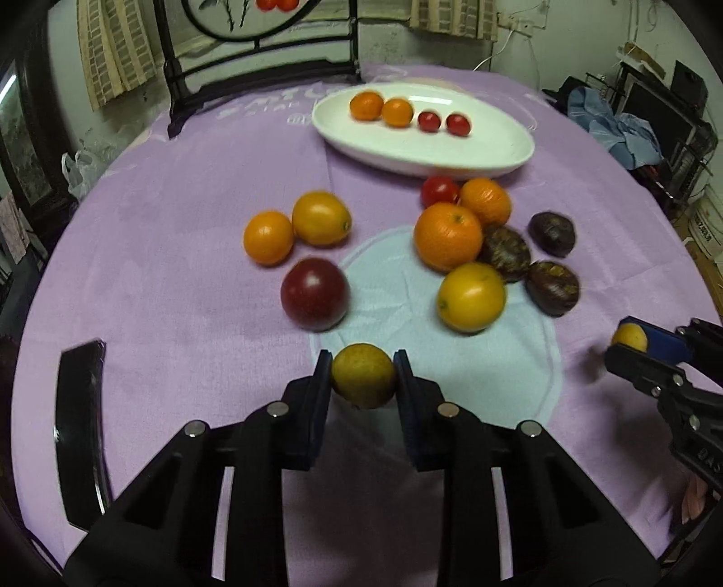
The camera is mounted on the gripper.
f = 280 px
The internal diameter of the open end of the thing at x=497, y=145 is 24.0 cm.
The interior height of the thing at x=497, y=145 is 3.1 cm.
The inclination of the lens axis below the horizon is 58°.
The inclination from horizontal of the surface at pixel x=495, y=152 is 10°.
